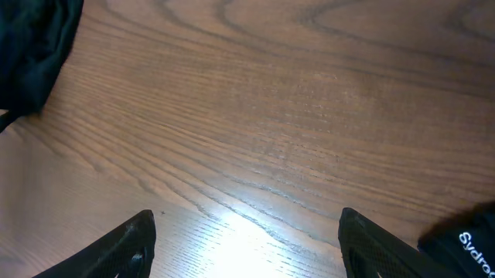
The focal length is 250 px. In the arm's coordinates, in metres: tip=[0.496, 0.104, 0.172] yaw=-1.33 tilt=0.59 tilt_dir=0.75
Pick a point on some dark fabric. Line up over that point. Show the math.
Dark fabric: pixel (39, 22)
Where the gripper would land: (298, 184)
Gap right in the image ≈ -0.361 m
Gap up in the image ≈ 0.220 m
Image right, in the arm's axes = (cos(yaw), sin(yaw)) = (cos(-1.33), sin(-1.33)) = (0.238, -0.971)
Image up, in the arm's axes = (-sin(yaw), cos(yaw)) = (0.971, 0.238)
Move = gap right × image right + gap up × image up = -0.361 × (0.238, -0.971) + 0.220 × (0.971, 0.238) = (0.128, 0.403) m
Target = tip + move = (0.496, 0.104) + (0.128, 0.403) = (0.624, 0.507) m
Length of the move = √(0.128² + 0.403²) = 0.423 m
Lined up before moving (within 0.02 m)? 0.423 ≥ 0.02, so no
